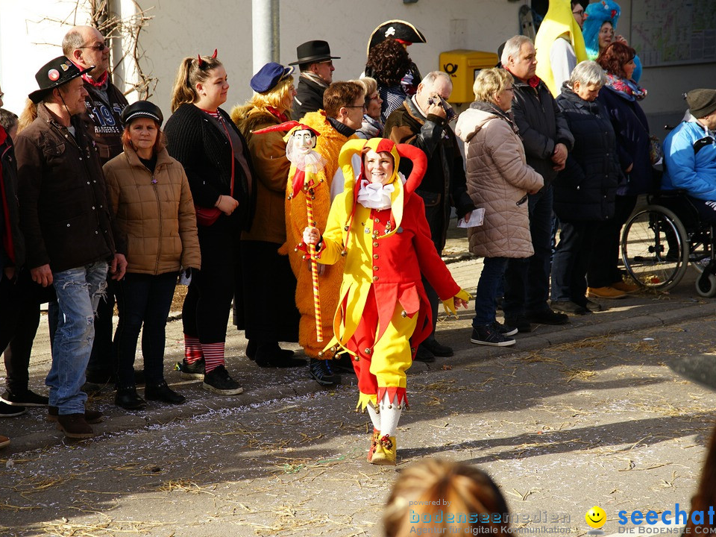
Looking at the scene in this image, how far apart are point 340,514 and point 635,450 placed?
2.38 m

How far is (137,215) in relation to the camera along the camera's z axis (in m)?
12.2

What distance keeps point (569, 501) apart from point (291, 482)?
152cm

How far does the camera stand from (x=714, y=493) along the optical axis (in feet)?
14.3

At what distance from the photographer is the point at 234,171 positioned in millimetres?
13296

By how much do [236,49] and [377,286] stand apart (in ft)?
33.6

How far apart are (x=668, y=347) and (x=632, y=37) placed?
15.8 meters

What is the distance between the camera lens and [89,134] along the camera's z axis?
38.6ft

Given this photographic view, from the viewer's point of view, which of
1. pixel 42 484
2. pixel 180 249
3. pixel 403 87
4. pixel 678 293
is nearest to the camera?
pixel 42 484

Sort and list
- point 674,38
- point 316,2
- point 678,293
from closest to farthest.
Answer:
point 678,293
point 316,2
point 674,38

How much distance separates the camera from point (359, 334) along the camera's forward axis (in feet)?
36.3

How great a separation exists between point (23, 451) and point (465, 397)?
3347 mm

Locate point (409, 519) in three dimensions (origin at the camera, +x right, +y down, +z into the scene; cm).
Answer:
(11, 54, 420)

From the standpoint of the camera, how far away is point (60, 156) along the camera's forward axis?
11.1 m

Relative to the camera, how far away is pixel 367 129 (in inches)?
576

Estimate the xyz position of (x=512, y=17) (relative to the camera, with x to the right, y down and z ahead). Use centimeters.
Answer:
(211, -345, 2661)

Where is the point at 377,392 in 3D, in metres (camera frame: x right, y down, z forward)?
(0.11, 0.70, 10.90)

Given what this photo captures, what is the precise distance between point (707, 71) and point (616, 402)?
67.7 ft

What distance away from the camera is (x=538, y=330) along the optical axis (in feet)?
54.3

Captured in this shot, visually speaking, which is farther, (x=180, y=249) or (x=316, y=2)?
(x=316, y=2)

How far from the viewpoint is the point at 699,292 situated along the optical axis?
18910 mm

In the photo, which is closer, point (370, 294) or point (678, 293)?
point (370, 294)
